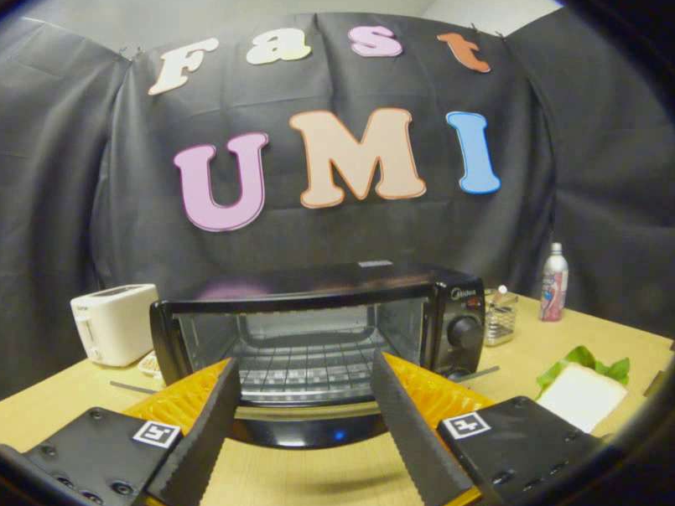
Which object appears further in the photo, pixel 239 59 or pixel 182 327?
pixel 239 59

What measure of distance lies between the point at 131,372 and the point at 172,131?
2.745 ft

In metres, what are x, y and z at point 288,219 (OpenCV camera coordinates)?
(-0.132, -0.104, 0.737)

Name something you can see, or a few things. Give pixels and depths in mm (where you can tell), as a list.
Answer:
- slim bottle [553, 283]
- white pop-up toaster [114, 322]: 378 mm
- pale wooden desk [300, 486]

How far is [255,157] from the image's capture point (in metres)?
0.72

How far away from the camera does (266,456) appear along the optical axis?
213 millimetres

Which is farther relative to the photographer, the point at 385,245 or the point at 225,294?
the point at 385,245

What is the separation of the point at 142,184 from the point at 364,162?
71.9cm

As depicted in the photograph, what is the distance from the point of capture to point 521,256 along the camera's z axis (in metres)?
0.78

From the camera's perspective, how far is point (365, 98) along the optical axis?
0.71 meters

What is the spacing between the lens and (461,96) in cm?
72.5

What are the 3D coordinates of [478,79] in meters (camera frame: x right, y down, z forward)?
(0.563, -0.745, 0.725)

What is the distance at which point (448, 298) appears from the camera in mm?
240

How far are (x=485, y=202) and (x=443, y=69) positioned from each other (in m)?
0.58

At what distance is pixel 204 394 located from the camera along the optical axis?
0.09 m

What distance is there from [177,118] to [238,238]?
549mm

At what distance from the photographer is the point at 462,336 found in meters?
0.24
